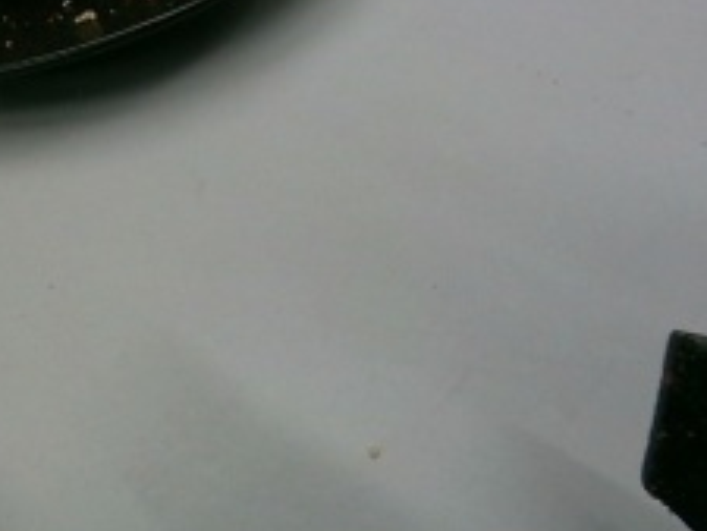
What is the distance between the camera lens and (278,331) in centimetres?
13.9

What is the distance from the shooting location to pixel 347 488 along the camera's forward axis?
11.9 centimetres

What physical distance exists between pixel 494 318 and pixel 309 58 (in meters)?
0.096

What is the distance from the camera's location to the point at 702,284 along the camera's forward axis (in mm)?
142

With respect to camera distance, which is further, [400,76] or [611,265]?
[400,76]

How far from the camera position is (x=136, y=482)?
12.0 centimetres

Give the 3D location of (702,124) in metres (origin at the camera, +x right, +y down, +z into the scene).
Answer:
(0.078, -0.032, 0.169)

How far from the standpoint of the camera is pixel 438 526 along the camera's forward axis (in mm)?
115

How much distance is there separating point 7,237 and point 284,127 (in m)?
0.075

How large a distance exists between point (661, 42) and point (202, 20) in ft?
0.416

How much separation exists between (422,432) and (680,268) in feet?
0.204

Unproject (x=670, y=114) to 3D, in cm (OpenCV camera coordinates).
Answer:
(7.2, -3.5, 17.2)

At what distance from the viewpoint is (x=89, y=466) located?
0.123 metres

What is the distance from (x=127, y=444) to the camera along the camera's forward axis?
12.5 cm

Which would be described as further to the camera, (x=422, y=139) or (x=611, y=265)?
(x=422, y=139)

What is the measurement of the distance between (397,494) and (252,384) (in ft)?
0.113

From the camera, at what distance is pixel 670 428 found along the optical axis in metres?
0.088

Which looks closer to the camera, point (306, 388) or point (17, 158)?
point (306, 388)

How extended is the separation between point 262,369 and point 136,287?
1.45 inches

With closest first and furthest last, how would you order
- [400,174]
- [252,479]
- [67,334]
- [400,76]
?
[252,479] → [67,334] → [400,174] → [400,76]

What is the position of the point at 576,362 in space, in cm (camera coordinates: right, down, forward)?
(4.0, 1.8, 13.3)

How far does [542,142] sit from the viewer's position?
6.62 inches

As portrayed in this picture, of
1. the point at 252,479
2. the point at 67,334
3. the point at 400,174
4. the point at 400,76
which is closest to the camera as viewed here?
the point at 252,479
